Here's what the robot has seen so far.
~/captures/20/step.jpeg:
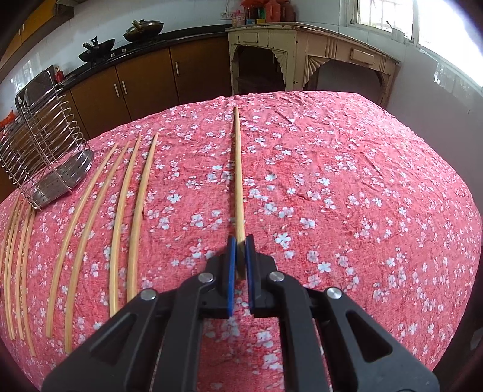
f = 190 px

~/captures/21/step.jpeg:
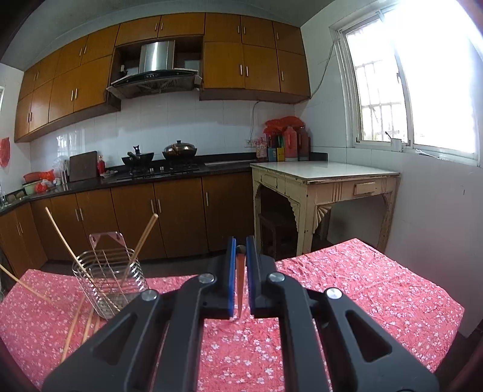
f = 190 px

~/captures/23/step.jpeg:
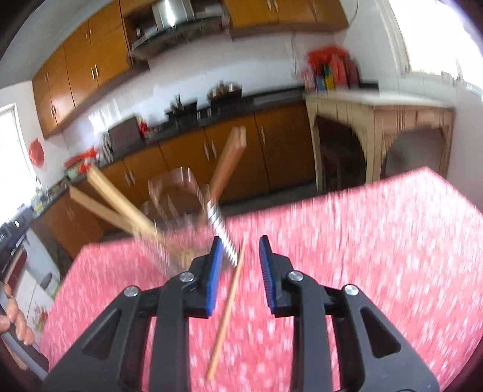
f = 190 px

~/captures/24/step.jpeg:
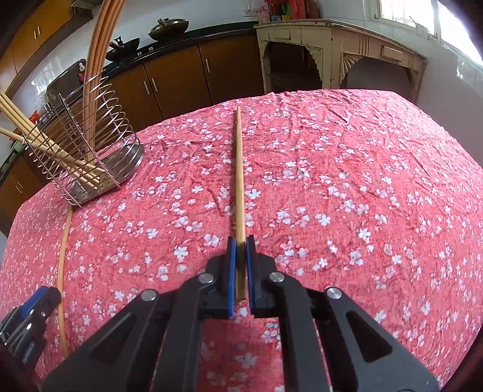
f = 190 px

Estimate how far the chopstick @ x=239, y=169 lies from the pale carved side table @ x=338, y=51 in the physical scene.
roughly 0.624 m
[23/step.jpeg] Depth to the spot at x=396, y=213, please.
Maybe 0.297 m.
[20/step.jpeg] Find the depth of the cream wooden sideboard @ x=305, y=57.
Looks like 0.481 m.
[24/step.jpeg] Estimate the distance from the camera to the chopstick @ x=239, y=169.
The chopstick @ x=239, y=169 sits about 0.173 m away.
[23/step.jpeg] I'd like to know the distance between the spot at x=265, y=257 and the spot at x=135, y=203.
Somewhere around 1.735 m.
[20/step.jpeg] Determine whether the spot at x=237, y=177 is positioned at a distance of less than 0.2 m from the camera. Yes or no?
Yes
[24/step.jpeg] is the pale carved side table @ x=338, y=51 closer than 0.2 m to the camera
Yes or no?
No
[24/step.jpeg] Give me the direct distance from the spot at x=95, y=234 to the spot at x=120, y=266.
Straight line: 0.062 m.
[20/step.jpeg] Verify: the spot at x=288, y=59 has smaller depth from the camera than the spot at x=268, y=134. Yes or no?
No
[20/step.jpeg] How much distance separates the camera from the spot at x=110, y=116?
Depth: 0.978 m.
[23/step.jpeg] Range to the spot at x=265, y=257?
Depth: 0.096 m.
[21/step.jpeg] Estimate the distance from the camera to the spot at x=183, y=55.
Approximately 1.524 m.
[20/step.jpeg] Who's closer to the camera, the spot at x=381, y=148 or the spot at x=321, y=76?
Should be the spot at x=381, y=148.
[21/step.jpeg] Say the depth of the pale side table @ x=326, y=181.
It's roughly 0.701 m from the lens.
